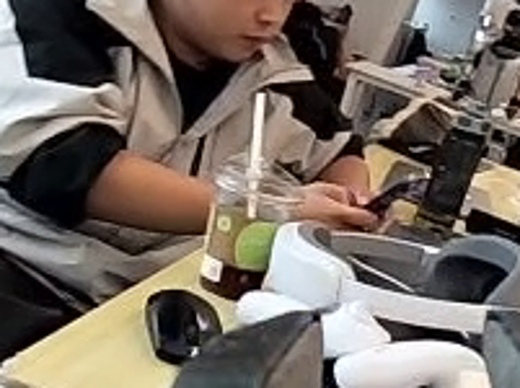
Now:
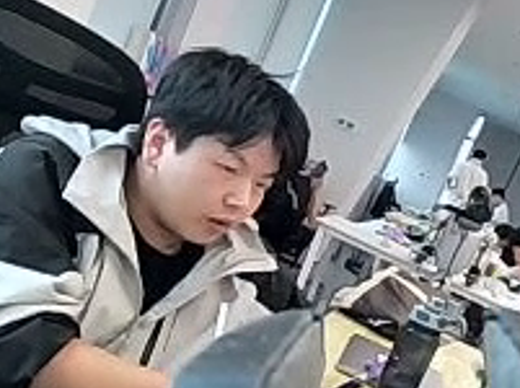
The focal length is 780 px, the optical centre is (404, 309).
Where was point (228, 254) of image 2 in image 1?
[262, 67]
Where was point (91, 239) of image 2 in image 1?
[124, 52]
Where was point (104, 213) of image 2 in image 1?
[131, 23]
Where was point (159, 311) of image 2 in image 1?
[200, 129]
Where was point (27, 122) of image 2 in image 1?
out of view
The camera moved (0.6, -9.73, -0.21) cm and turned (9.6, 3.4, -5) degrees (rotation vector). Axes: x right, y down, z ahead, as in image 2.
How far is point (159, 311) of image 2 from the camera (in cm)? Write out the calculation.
Same point in image 1: (200, 129)
Lens distortion: small
Without the rotation = (200, 129) rotated by (-9.6, -3.4, 5) degrees = (166, 242)
Parallax in y = 242 - 311 = -69 px
Pixels from centre = 242 - 309 = -67 px
Depth = (focal length * move down - pixels from centre * move ahead) / parallax = (780 * (-9.73) - (-67) * (-0.21)) / (-69) = (-7589.4 - 14.07) / (-69) = -7603.47 / (-69) = 110.2 cm
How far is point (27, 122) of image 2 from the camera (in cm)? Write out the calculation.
Same point in image 1: out of view, so can't triangulate
Depth by eye: about 110.0 cm
